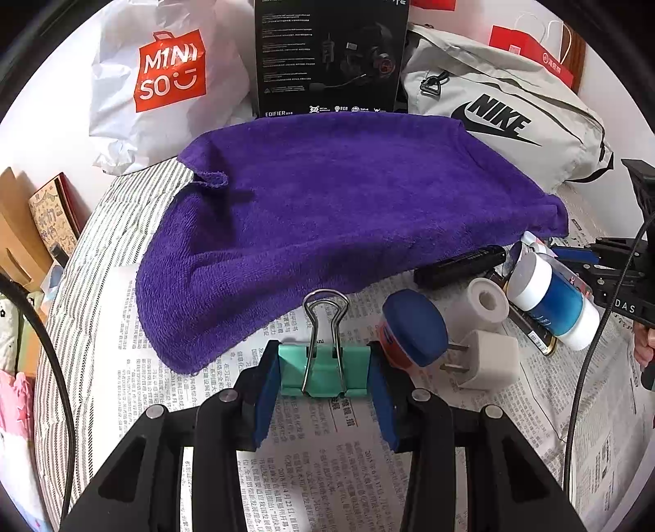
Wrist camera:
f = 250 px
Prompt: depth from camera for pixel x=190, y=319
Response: It's 10.3 cm away.

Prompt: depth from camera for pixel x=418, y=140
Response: It's 27.8 cm away.

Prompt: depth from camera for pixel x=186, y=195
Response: It's 13.8 cm away.

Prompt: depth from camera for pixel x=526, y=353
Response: It's 12.2 cm away.

